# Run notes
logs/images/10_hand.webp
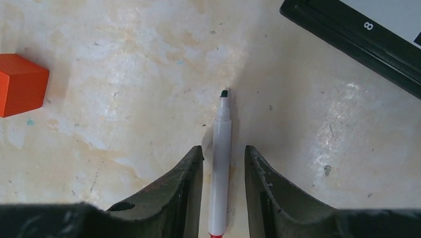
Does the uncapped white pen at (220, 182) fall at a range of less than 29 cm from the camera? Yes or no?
yes
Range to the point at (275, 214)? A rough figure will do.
roughly 6 cm
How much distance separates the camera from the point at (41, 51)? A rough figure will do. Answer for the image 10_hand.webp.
roughly 17 cm
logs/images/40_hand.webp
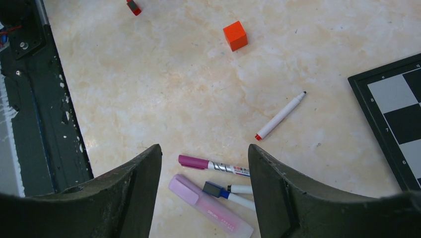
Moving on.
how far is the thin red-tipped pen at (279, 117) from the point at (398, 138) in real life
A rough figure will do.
roughly 12 cm
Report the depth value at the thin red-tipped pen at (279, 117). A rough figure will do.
roughly 27 cm
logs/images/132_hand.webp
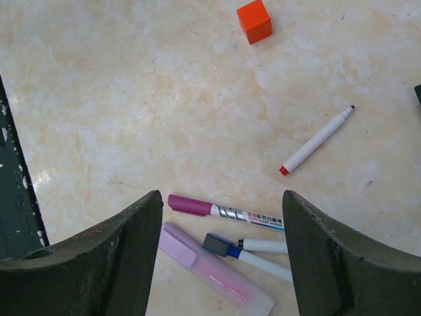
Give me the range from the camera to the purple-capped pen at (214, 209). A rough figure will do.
roughly 27 cm
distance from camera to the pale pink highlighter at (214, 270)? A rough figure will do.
roughly 25 cm
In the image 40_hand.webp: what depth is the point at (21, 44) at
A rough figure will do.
roughly 41 cm
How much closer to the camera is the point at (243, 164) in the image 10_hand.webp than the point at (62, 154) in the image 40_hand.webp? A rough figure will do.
19 cm
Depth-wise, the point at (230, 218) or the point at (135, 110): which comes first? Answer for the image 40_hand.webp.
the point at (230, 218)
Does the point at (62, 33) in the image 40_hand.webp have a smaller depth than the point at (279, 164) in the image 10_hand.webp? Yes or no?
no
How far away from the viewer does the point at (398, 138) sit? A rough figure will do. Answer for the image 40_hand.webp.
roughly 22 cm
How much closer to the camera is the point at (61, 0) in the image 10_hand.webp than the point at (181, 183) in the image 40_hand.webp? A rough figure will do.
12 cm
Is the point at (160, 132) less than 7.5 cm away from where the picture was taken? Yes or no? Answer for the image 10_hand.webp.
no
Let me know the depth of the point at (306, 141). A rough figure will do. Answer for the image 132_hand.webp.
roughly 26 cm
